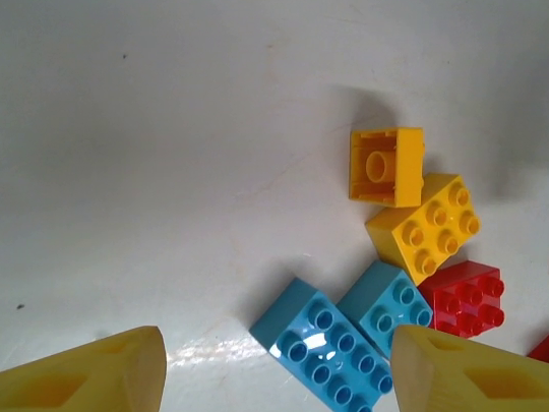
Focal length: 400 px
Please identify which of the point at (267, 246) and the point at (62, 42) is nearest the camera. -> the point at (62, 42)
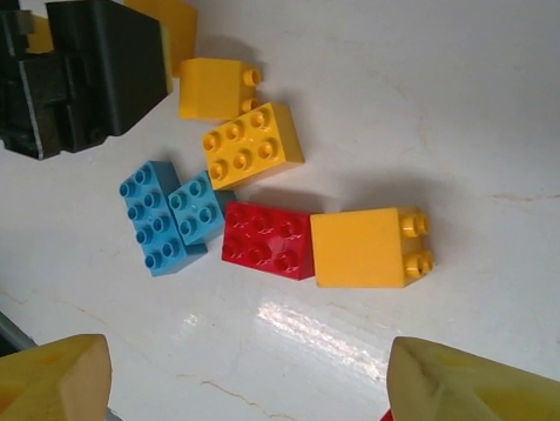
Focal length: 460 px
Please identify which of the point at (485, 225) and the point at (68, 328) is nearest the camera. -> the point at (485, 225)
